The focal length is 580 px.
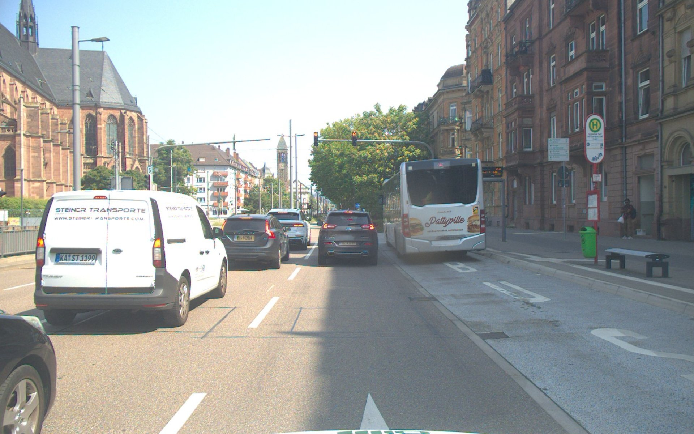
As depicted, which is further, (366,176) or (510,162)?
(366,176)

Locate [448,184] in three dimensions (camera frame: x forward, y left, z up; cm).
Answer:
(1748, -287, 81)

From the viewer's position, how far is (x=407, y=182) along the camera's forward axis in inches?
691

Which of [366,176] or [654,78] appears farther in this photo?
[366,176]

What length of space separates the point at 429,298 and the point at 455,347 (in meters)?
4.06

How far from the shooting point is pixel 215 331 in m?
7.75

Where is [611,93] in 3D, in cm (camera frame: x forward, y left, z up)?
(2821, -1251, 552)

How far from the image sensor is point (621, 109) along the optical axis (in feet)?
90.0

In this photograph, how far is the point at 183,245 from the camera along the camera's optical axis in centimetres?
813

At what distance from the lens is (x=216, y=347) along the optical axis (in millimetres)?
6817

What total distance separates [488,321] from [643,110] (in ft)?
72.9

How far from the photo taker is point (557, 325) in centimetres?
773

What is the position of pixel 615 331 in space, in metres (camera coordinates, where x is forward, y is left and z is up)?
(7.29, -3.28, -1.40)

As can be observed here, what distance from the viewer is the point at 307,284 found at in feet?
42.4

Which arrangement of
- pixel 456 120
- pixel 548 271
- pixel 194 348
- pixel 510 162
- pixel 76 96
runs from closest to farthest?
pixel 194 348, pixel 548 271, pixel 76 96, pixel 510 162, pixel 456 120

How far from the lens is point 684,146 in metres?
23.5

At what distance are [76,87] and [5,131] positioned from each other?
63.7m

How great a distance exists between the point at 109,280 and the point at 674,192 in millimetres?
23278

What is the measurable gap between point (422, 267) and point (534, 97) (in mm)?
25874

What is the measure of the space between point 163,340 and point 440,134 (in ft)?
236

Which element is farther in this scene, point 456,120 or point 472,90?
point 456,120

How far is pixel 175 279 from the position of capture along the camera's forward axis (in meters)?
7.52

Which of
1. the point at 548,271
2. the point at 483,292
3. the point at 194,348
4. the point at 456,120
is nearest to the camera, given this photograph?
the point at 194,348
